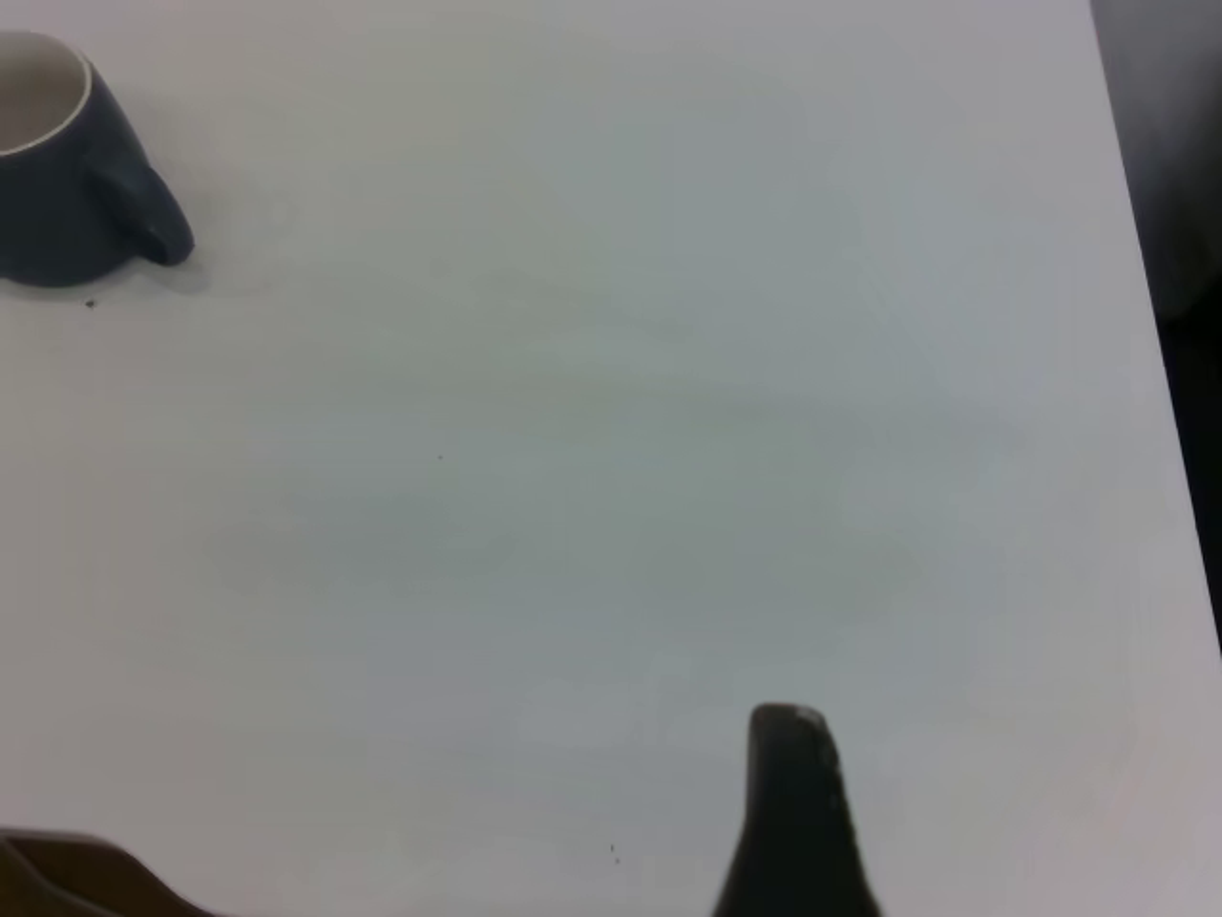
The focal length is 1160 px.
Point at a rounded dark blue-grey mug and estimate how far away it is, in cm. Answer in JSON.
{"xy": [58, 182], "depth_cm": 50.0}
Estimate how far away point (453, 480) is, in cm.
51.3
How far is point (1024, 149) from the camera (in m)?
0.614
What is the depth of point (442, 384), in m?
0.536
